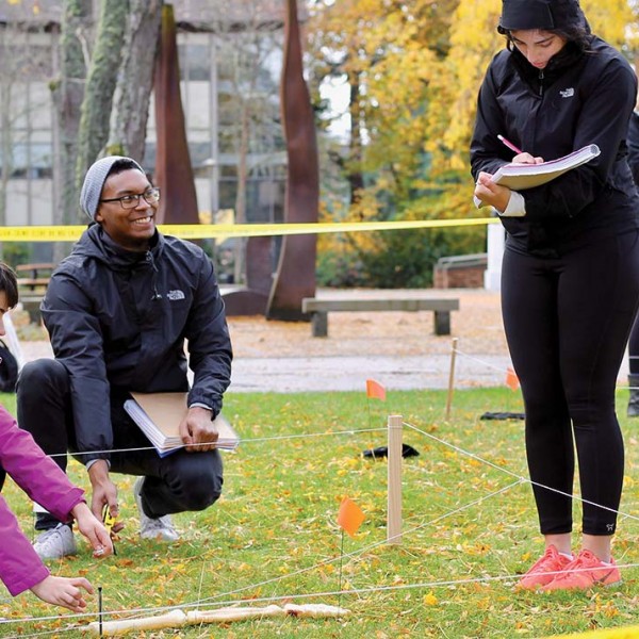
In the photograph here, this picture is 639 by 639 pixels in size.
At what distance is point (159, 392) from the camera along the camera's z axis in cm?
488

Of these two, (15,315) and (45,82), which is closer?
(15,315)

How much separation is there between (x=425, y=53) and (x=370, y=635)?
885 inches

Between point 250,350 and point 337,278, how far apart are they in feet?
61.5

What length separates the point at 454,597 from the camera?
421 centimetres

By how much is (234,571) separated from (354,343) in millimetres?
11335

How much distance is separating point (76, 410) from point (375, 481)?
214 cm

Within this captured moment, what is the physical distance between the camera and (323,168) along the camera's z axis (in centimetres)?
3584

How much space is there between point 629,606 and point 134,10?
40.8 ft

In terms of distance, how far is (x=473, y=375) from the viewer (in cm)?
1213

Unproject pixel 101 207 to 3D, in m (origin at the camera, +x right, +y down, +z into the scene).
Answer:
(-0.83, -0.43, 4.80)

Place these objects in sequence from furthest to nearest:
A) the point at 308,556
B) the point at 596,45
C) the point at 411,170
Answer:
the point at 411,170 > the point at 308,556 > the point at 596,45

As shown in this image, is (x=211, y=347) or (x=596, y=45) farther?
(x=211, y=347)

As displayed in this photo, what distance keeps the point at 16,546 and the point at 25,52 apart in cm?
3182

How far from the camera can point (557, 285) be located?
423cm

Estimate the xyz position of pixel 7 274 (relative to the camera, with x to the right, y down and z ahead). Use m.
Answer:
(-0.93, -0.14, 3.78)

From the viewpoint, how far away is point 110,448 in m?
4.54

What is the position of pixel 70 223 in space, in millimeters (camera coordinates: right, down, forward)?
(-3614, -1401, 18422)

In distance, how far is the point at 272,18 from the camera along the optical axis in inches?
1264

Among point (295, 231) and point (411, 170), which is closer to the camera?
point (295, 231)

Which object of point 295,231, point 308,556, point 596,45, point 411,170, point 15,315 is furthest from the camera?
point 411,170

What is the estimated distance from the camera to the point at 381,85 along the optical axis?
92.7 ft

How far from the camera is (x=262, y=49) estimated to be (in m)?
34.4
